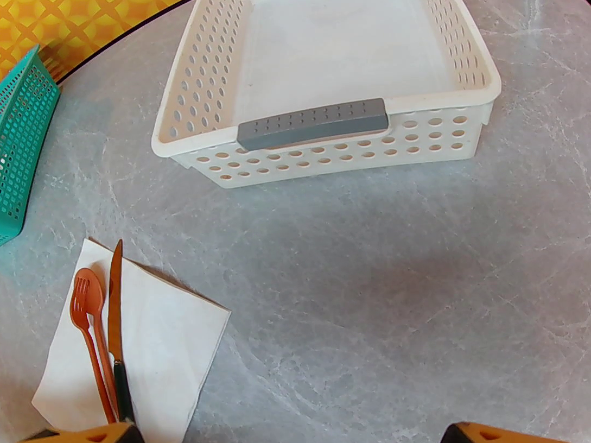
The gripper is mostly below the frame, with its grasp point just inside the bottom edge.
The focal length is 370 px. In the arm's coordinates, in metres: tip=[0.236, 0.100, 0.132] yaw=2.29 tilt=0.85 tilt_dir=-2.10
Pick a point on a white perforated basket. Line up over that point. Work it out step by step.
White perforated basket: at (288, 52)
Where the gripper would land: (361, 401)
Offset right in the image ≈ -0.042 m
Offset up in the image ≈ 0.297 m
Image right, in the arm's axes = (cos(yaw), sin(yaw)) = (cos(2.29), sin(2.29)) = (-0.659, 0.752)
Image up, in the arm's axes = (-sin(yaw), cos(yaw)) = (-0.752, -0.659)
Move = offset right · image right + offset up · image up = -0.042 · (-0.659, 0.752) + 0.297 · (-0.752, -0.659) = (-0.196, -0.227) m
New position = tip + move = (0.236, 0.100) + (-0.196, -0.227) = (0.040, -0.127) m
Distance to move = √((-0.196)² + (-0.227)²) = 0.300 m
Lined up before the move (within 0.02 m)? 0.300 ≥ 0.02, so no
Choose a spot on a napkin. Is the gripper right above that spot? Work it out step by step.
Napkin: at (172, 328)
Where the gripper would land: (361, 401)
Offset right in the image ≈ -0.139 m
Offset up in the image ≈ 0.050 m
Image right, in the arm's axes = (cos(yaw), sin(yaw)) = (cos(2.29), sin(2.29)) = (-0.659, 0.752)
Image up, in the arm's axes = (-sin(yaw), cos(yaw)) = (-0.752, -0.659)
Move = offset right · image right + offset up · image up = -0.139 · (-0.659, 0.752) + 0.050 · (-0.752, -0.659) = (0.054, -0.137) m
New position = tip + move = (0.236, 0.100) + (0.054, -0.137) = (0.290, -0.037) m
Distance to move = √(0.054² + (-0.137)²) = 0.147 m
Lined up (within 0.02 m)? 0.147 ≥ 0.02, so no
